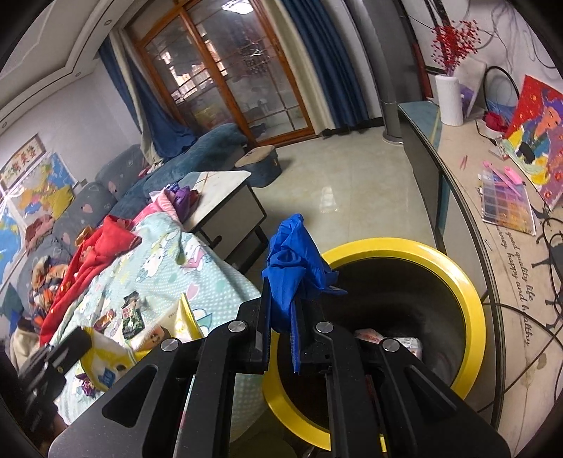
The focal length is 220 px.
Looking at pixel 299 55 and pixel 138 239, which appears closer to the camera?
pixel 138 239

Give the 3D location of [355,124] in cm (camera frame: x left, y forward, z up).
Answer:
(-68.6, 169.3, 96.1)

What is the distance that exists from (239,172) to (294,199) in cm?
53.7

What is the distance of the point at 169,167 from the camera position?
5.780 ft

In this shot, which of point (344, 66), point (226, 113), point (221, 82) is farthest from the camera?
point (226, 113)

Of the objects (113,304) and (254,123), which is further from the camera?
(254,123)

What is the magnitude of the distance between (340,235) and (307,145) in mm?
1295

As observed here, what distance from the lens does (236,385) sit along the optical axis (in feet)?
0.57

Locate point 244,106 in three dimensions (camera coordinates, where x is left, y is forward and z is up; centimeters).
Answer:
(41.6, 221.3, 146.2)

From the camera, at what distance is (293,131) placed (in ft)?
7.31

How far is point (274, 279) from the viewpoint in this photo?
0.362ft

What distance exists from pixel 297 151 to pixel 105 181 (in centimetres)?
250.1

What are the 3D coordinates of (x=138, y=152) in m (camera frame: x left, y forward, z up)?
(2.073, 2.531, 1.154)

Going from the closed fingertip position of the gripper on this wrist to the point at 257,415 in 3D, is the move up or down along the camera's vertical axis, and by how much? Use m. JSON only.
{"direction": "down", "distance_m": 0.173}

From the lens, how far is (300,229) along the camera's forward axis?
0.12 m

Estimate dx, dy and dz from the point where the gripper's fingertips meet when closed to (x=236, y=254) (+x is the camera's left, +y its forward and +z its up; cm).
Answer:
(21.3, 91.4, -7.9)

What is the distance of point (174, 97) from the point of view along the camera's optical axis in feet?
7.27

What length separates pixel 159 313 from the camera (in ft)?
0.92

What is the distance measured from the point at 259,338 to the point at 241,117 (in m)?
2.61

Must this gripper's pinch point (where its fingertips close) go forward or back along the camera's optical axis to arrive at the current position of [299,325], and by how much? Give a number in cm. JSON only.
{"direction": "back", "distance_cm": 4.8}

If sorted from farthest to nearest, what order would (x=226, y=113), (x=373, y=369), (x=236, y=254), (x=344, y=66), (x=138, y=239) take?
(x=226, y=113), (x=344, y=66), (x=236, y=254), (x=138, y=239), (x=373, y=369)

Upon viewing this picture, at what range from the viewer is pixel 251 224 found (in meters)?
1.04

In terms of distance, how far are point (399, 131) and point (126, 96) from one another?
122.75 inches

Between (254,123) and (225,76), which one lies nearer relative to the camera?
(225,76)

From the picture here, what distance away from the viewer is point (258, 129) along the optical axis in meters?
2.42

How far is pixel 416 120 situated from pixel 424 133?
15.4 cm

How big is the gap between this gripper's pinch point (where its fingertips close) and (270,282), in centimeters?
2.2
